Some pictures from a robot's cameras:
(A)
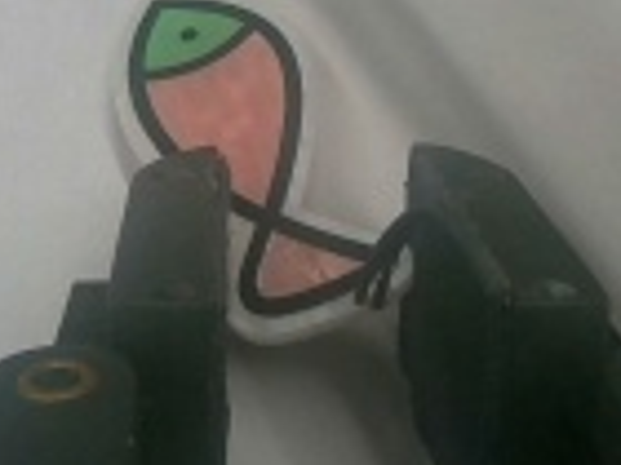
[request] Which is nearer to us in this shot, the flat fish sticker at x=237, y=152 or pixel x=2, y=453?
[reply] Pixel x=2, y=453 is closest.
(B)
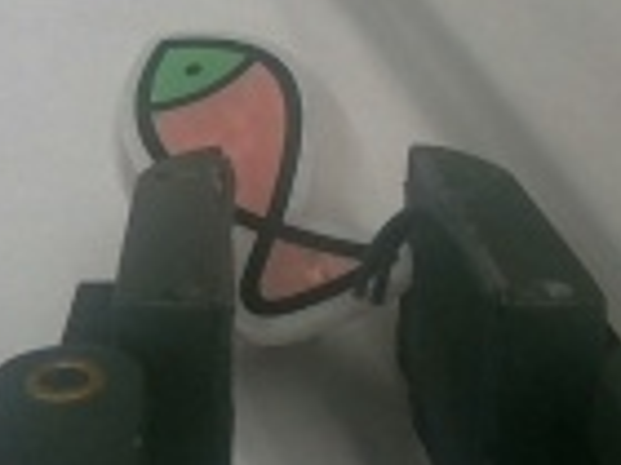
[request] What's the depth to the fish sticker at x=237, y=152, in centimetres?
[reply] The camera is 10.6 cm from the fish sticker at x=237, y=152.
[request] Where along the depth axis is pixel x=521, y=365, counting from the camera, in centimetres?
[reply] Roughly 7.4 cm from the viewpoint.
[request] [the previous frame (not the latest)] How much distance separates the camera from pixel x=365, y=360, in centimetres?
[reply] 10.3 cm from the camera.
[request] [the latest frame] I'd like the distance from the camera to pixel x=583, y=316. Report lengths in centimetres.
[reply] I'd estimate 7.3 cm.
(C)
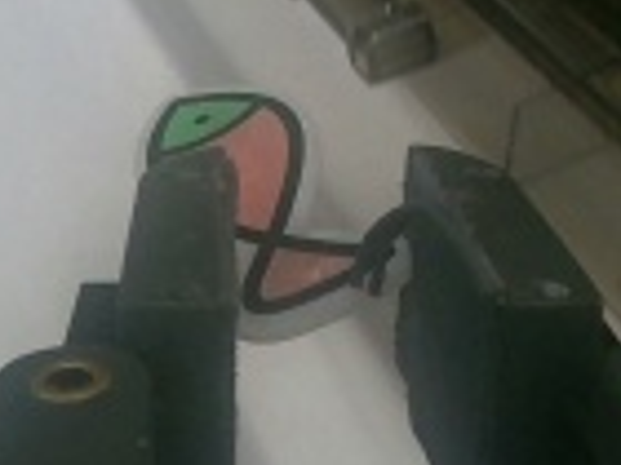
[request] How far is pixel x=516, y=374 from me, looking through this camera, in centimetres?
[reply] Maybe 7.5 cm.
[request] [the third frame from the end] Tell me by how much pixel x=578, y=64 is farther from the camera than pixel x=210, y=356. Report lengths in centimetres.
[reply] The gap is 5.6 cm.
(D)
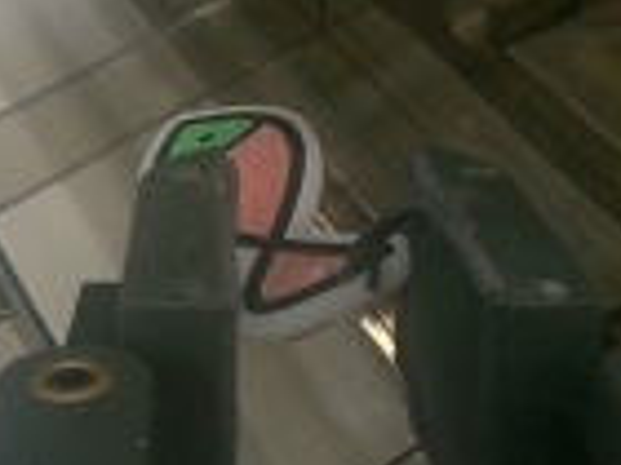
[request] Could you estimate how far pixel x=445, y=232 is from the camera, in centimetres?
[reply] 8.5 cm.
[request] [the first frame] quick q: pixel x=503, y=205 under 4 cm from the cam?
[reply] no
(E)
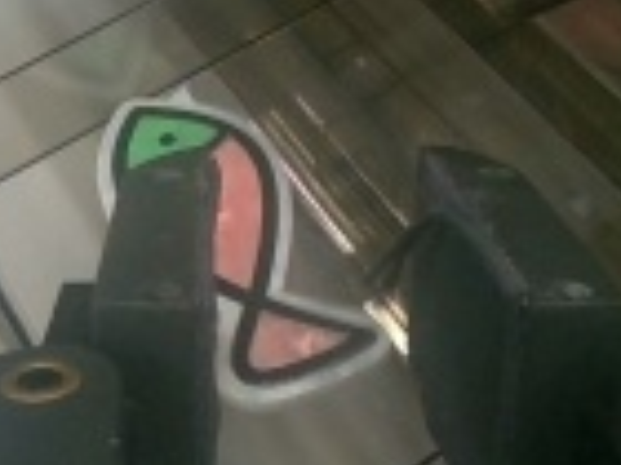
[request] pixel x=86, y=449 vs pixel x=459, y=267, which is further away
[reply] That would be pixel x=459, y=267.
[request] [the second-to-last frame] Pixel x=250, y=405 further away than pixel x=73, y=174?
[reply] no
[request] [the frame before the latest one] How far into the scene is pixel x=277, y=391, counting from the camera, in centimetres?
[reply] I'd say 16.6 cm.
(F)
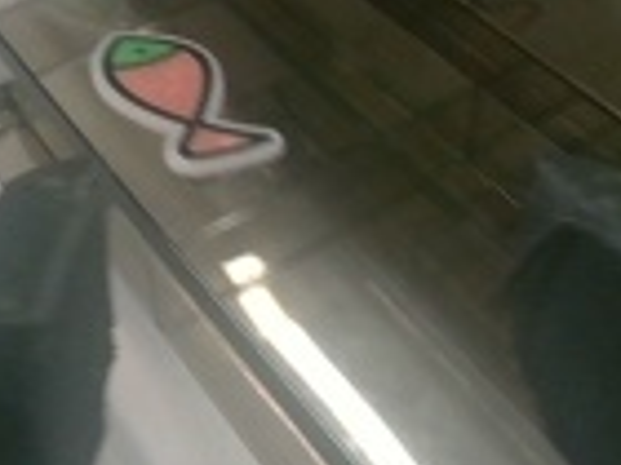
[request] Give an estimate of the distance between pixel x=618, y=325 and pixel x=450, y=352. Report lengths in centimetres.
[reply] roughly 10.8 cm
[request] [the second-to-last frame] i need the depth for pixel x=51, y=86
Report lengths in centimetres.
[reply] Somewhere near 19.2 cm.
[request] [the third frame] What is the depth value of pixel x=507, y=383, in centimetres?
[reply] Approximately 7.6 cm.
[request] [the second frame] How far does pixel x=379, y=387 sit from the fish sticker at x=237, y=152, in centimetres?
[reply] Roughly 3.1 cm.
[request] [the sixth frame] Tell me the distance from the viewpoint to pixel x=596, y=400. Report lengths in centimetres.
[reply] Roughly 9.0 cm.
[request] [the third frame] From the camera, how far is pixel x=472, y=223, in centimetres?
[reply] Its depth is about 8.6 cm.
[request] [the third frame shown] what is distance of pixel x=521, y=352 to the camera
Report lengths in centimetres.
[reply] That's 7.5 cm.
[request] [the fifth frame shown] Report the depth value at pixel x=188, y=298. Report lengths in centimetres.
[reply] It's roughly 7.5 cm from the lens.
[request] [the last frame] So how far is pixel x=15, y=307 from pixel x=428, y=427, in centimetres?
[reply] About 12.1 cm, straight-line.
